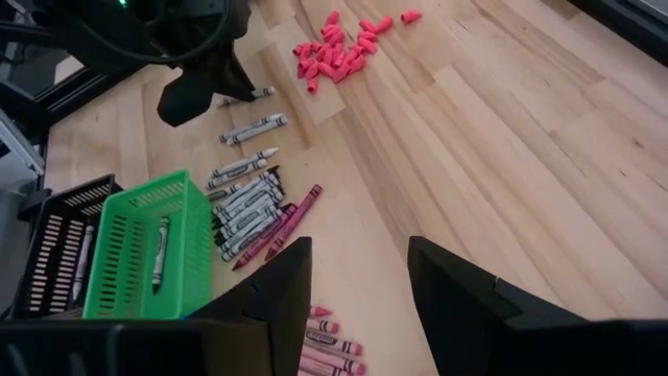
Scanning the camera image from right to left, does the grey crayon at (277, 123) show up earlier than the gripper?
No.
After exchanging the two side halves of this picture, would the left half contain the green basket at (168, 197)?
No.
If this photo were flipped left to right, which half would the green basket at (168, 197) appear in, left or right?
Right.
